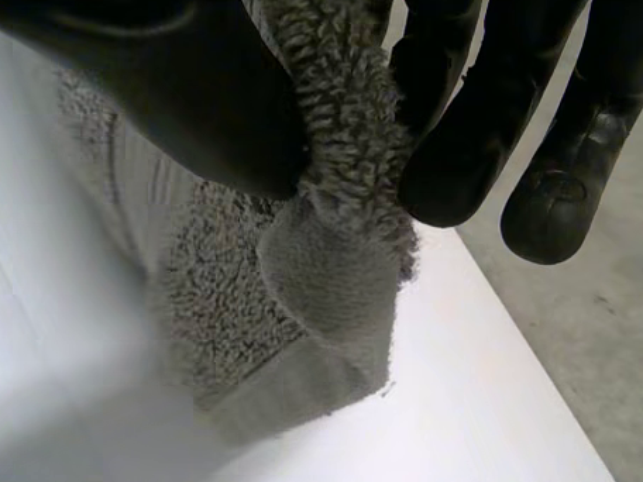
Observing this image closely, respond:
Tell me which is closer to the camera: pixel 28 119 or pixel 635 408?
pixel 28 119

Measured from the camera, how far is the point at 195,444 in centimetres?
30.2

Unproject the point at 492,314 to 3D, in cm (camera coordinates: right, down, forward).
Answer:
(20.9, 9.0, 65.8)

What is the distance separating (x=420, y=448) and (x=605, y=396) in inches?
13.71

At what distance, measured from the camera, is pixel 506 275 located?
692mm

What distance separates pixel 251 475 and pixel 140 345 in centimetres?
9.6

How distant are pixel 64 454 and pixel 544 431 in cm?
50.2

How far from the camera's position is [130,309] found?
1.065 ft

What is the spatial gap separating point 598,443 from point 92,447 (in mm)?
617

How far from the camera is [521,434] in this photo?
0.54m

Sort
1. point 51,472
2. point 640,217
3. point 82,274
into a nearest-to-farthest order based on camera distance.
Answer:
point 51,472, point 82,274, point 640,217

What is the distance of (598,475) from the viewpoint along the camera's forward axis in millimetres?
623

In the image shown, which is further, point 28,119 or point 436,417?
point 436,417

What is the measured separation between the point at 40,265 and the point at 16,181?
5.4 cm

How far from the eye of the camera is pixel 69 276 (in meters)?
0.31

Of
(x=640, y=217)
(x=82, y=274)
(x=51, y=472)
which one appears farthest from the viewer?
(x=640, y=217)

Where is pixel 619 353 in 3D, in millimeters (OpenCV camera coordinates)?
(355, 133, 626)

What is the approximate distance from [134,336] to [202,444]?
0.07 m

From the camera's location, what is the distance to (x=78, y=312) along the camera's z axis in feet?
0.99

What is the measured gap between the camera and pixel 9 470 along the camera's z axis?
9.48 inches

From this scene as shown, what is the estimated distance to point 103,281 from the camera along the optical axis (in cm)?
32.4

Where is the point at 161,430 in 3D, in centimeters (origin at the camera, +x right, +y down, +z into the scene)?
(-8.4, 10.0, 29.5)

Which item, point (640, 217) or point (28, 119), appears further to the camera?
point (640, 217)
